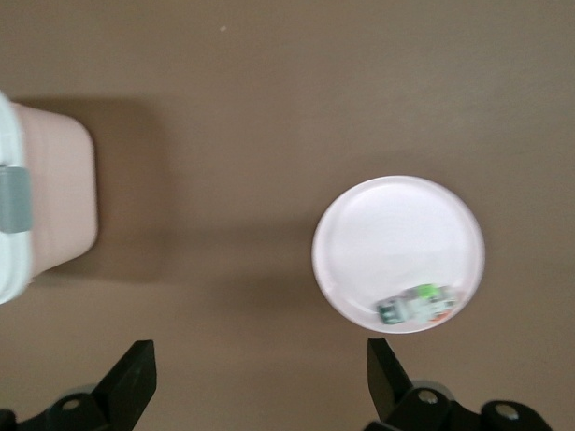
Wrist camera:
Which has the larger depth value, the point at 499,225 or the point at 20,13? The point at 20,13
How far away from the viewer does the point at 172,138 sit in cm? 47.2 centimeters
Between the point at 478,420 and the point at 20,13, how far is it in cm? 66.9 centimeters
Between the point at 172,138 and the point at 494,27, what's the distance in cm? 39.0 centimeters
